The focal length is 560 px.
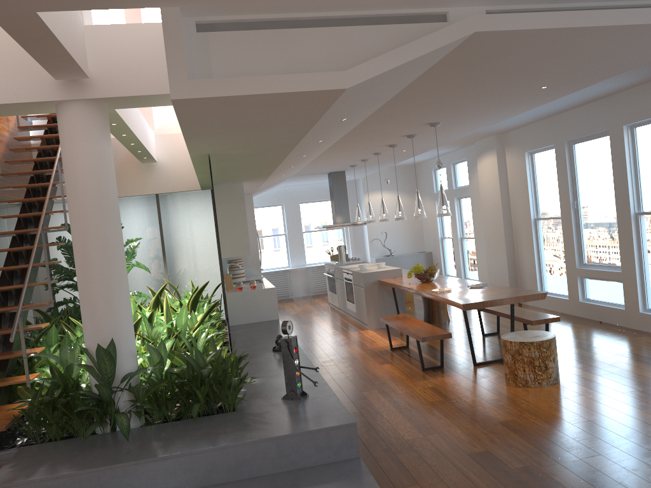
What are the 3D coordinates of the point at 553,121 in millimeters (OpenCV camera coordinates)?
(3074, -1651, 7605)

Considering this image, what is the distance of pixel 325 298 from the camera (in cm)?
1207

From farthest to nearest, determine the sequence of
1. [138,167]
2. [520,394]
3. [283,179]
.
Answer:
[283,179] → [138,167] → [520,394]

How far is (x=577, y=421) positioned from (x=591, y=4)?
277 centimetres

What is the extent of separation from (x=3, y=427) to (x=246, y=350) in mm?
2600

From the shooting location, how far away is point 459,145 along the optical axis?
9.90m

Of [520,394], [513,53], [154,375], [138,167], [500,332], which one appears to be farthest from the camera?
[138,167]

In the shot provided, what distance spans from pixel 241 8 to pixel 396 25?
0.84 metres

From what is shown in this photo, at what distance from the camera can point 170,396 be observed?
12.7ft

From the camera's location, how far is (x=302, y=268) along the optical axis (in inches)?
508

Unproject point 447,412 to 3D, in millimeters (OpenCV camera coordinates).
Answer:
(973, 1337, 4482)

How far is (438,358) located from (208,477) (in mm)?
3451

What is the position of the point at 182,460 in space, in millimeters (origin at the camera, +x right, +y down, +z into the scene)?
(-824, 1244, 3241)

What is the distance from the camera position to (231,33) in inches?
114

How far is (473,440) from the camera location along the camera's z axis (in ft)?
12.8

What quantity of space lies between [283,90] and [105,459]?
2.33m

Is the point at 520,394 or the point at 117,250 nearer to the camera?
the point at 117,250

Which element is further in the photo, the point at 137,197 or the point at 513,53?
the point at 137,197

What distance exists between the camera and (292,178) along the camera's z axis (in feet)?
35.1

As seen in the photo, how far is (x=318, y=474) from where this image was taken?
3268 mm

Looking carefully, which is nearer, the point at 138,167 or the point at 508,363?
the point at 508,363

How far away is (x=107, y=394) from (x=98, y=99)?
194 centimetres

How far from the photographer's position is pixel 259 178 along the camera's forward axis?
7.22 m
